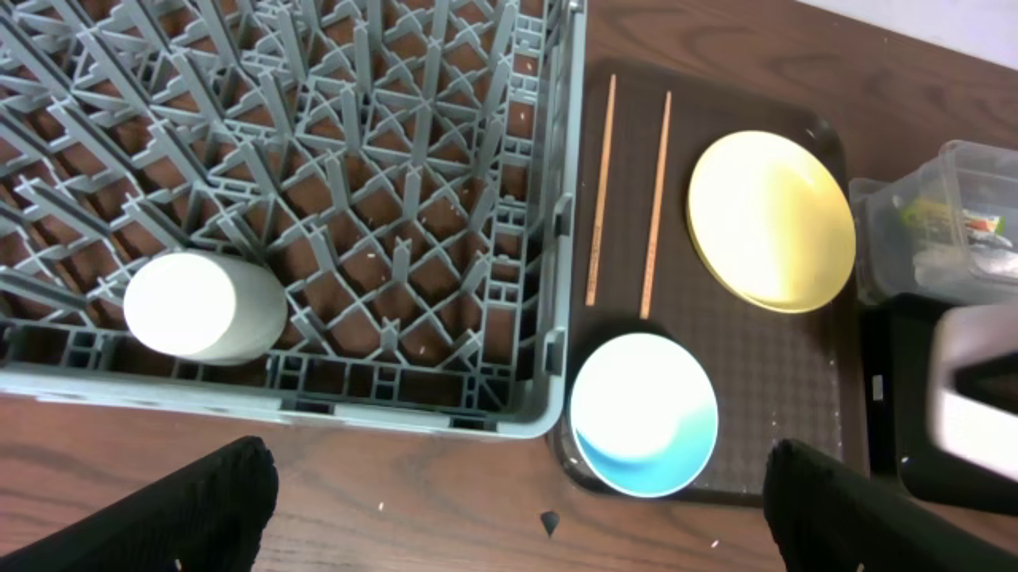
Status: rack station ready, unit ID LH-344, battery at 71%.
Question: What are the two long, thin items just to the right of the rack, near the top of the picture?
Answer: A pair of chopsticks

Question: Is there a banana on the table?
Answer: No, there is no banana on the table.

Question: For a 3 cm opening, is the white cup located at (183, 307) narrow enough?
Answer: No.

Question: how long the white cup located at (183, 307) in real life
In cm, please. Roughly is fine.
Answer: ~10 cm.

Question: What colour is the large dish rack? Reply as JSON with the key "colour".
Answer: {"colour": "grey"}

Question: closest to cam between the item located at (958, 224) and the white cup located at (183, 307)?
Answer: The white cup.

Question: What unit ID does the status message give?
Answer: The unit ID is LH-344.

